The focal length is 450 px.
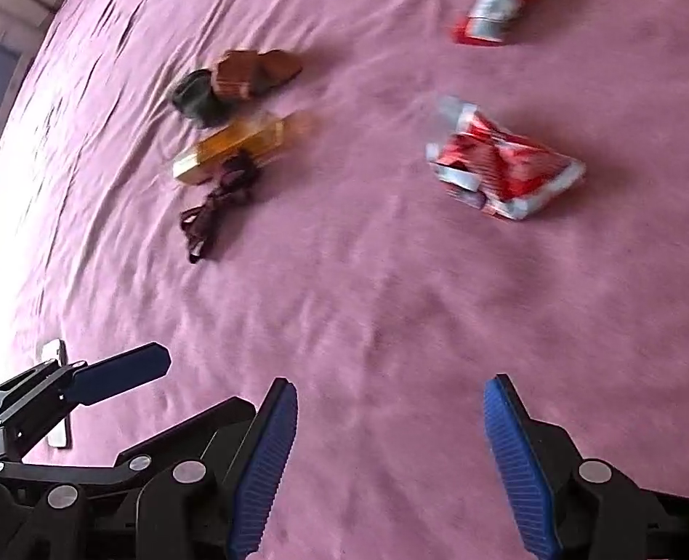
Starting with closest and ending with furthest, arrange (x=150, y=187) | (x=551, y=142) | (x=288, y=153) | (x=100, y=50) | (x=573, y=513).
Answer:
(x=573, y=513)
(x=551, y=142)
(x=288, y=153)
(x=150, y=187)
(x=100, y=50)

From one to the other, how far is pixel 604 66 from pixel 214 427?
0.303 meters

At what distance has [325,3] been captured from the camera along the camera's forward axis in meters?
0.383

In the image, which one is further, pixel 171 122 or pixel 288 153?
pixel 171 122

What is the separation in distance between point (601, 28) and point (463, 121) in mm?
129

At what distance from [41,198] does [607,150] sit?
35.08 inches

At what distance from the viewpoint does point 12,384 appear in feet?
0.574

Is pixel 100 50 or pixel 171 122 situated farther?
pixel 100 50

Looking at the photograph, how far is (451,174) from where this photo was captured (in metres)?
0.256

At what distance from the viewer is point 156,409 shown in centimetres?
40.4

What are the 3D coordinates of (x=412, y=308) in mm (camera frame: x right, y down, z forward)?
(43, 18, 280)

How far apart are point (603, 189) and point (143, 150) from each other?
1.653 feet

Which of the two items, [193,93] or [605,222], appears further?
[193,93]

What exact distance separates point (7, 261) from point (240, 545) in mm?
1027

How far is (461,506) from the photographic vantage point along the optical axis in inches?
9.33

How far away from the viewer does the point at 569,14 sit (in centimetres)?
25.1

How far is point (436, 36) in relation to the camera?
0.307 m

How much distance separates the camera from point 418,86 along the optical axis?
30.9cm

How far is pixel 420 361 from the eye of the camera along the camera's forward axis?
27.0 cm

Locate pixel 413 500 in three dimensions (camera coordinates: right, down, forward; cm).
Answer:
(4.1, 13.8, 25.4)

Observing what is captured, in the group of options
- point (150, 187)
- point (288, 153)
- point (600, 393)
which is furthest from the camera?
point (150, 187)

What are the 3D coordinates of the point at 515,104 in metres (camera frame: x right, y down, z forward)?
(0.112, -0.118, 0.266)

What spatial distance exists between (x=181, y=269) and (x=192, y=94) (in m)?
0.176
